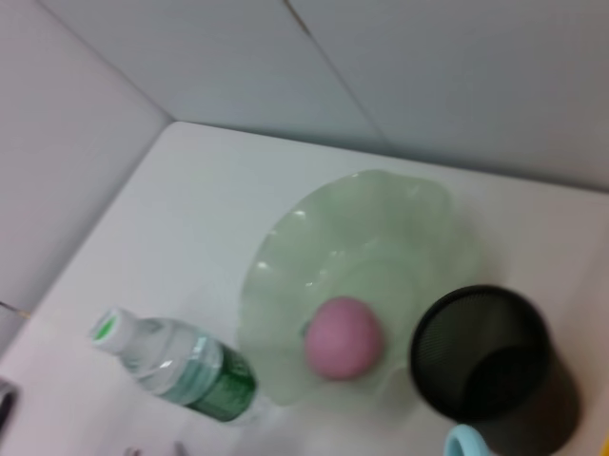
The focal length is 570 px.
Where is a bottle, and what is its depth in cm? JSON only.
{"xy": [181, 370], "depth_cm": 44.1}
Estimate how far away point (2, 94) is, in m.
0.73
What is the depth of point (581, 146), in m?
0.43
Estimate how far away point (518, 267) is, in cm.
45.7
